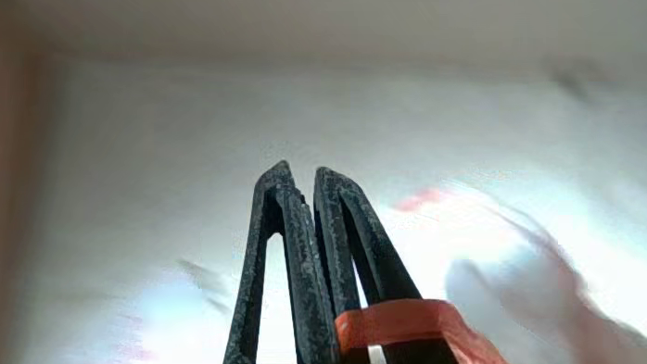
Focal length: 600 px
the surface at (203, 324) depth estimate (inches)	33
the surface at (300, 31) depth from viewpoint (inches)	34
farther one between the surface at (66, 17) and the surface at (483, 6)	surface at (66, 17)
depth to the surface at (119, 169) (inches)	40
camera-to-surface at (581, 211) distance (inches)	31
